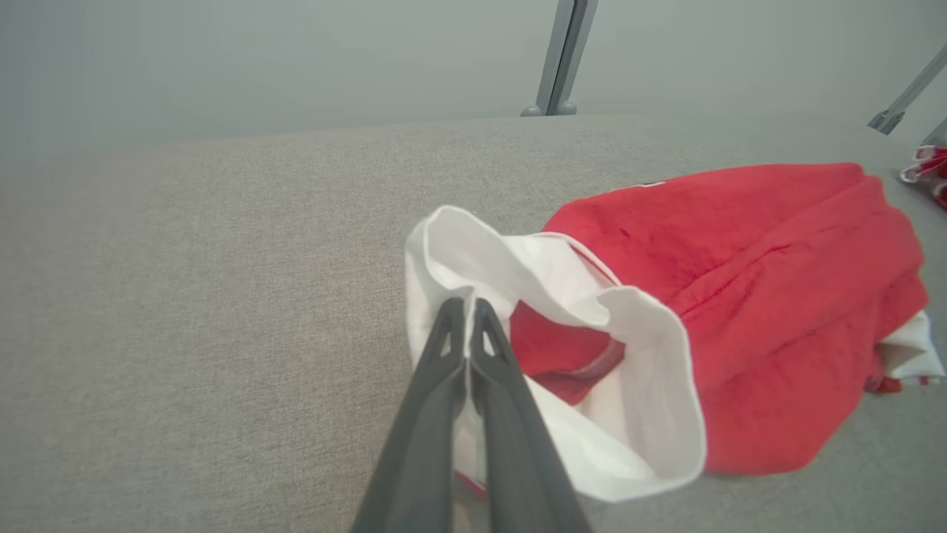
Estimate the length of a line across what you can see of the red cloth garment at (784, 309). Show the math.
Actual size: about 13.0 cm
Endpoints: (693, 175), (852, 410)
Apparent size = sqrt((852 - 693)^2 + (410 - 175)^2) = 284 px
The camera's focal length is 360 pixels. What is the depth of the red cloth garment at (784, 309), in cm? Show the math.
Distance = focal length * actual size / apparent size = 360 * 13.0 / 284 = 16.5 cm
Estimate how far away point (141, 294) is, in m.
0.192
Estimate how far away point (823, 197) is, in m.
0.180
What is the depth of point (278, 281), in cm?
20.2
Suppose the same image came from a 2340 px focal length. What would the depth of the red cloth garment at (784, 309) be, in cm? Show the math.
Distance = focal length * actual size / apparent size = 2340 * 13.0 / 284 = 107.1 cm
